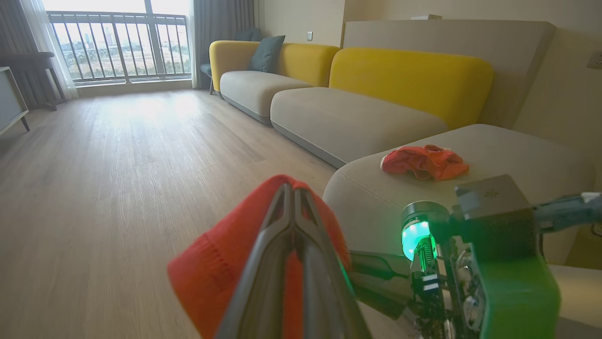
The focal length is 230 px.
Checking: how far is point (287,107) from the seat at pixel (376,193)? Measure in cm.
118.8 centimeters
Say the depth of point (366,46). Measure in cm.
215.2 centimeters
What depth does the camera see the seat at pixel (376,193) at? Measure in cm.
63.4 centimeters
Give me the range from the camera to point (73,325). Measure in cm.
60.4 centimeters
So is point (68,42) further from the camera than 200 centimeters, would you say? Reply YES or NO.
YES
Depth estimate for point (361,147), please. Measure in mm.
1162 millimeters
